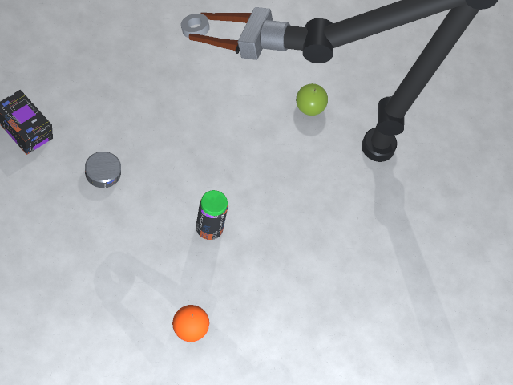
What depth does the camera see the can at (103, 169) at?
2.55 m.
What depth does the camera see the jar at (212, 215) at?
2.43 m.
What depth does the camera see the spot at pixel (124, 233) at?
2.51 m.
